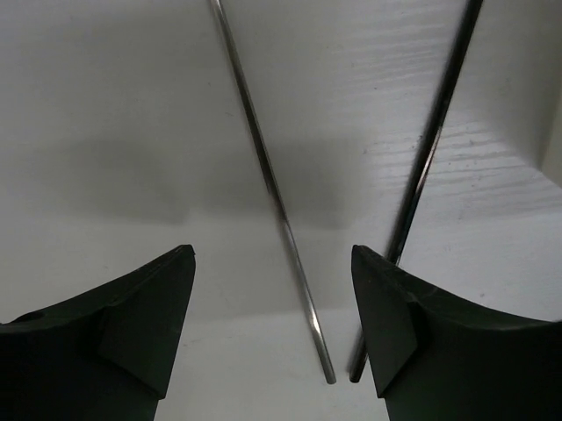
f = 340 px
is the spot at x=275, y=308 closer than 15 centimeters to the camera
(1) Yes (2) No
(2) No
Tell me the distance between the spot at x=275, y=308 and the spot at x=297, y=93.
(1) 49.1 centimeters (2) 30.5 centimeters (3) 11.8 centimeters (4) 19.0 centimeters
(3) 11.8 centimeters
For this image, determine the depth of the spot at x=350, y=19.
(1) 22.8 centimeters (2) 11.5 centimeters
(2) 11.5 centimeters
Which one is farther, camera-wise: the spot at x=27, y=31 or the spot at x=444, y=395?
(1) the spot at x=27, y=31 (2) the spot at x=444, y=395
(1) the spot at x=27, y=31
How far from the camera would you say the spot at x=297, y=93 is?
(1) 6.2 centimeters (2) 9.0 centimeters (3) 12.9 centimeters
(3) 12.9 centimeters
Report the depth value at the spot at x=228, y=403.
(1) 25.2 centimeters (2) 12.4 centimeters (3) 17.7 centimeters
(1) 25.2 centimeters
